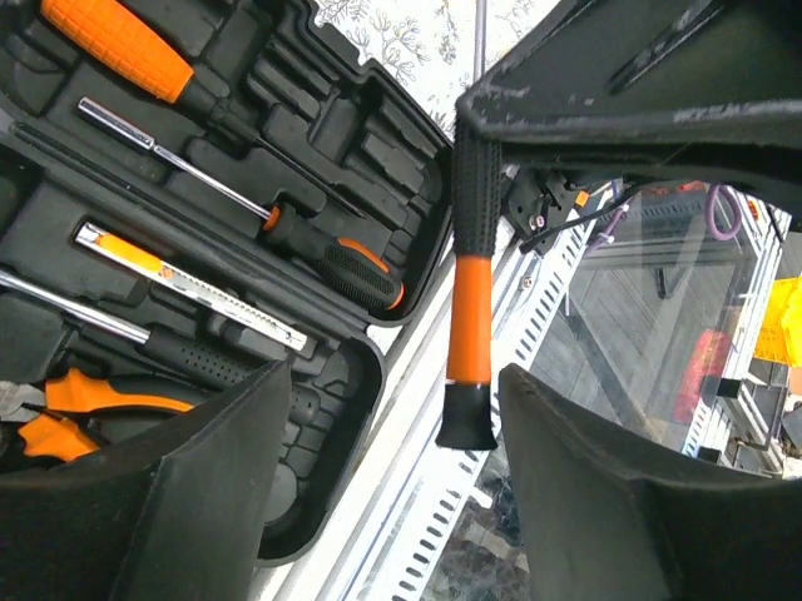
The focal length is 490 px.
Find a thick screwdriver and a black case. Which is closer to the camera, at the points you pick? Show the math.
Thick screwdriver: pixel (102, 25), depth ≈ 21.7 cm
Black case: pixel (341, 115), depth ≈ 31.2 cm
Compare the depths: 21.7 < 31.2
Closer: thick screwdriver
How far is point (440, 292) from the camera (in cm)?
38.1
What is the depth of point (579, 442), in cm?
8.4
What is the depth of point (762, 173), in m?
0.129
